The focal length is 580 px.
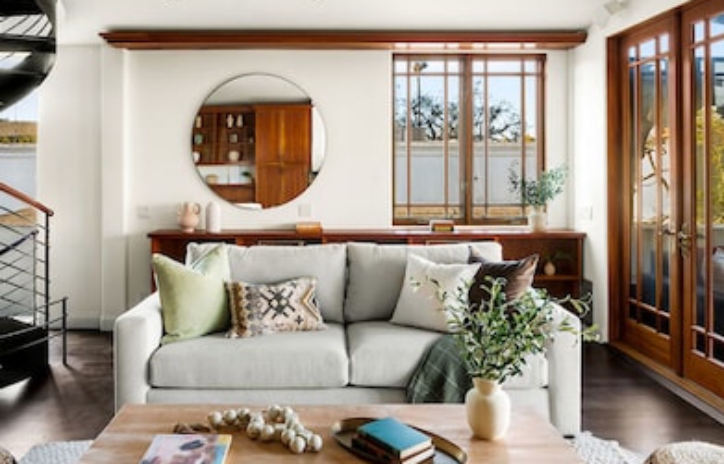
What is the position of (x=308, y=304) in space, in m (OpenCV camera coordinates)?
(-0.30, 0.39, 3.15)

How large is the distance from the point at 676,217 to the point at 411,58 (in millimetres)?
2470

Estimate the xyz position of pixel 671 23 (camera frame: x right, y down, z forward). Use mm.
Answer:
(1928, -1316, 3739)

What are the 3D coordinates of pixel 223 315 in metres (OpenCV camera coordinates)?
(-0.74, 0.44, 3.05)

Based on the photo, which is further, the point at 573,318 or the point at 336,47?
the point at 336,47

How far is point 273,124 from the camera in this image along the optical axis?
493 cm

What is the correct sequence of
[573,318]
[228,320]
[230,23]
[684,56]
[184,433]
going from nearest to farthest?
[184,433]
[573,318]
[228,320]
[684,56]
[230,23]

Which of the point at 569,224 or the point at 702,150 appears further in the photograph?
the point at 569,224

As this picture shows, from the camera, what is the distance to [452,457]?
174cm

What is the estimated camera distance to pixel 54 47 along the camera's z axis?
12.9 feet

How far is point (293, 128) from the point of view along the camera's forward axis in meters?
4.92

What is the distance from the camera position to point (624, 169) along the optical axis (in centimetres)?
440

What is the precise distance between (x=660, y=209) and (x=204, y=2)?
136 inches

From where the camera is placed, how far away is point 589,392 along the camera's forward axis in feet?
11.7

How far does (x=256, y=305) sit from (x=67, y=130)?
3103 millimetres

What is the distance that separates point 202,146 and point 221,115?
0.31 m

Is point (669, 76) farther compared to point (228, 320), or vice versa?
point (669, 76)

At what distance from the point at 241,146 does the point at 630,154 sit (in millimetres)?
3036

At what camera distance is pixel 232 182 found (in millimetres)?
4914

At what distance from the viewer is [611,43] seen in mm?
4443

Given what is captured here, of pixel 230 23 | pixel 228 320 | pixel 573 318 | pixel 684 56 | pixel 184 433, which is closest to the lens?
pixel 184 433

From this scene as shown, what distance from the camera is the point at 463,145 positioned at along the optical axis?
16.9 feet

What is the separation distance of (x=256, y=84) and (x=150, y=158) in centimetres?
111
